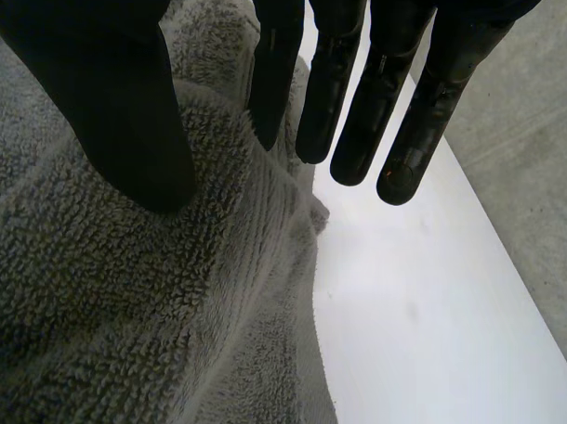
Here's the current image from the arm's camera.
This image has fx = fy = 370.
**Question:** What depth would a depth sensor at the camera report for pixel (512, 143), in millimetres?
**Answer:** 550

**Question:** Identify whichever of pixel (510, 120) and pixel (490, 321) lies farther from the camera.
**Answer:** pixel (510, 120)

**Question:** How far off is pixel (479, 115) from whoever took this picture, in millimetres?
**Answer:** 586

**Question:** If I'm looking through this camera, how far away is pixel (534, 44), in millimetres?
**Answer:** 535

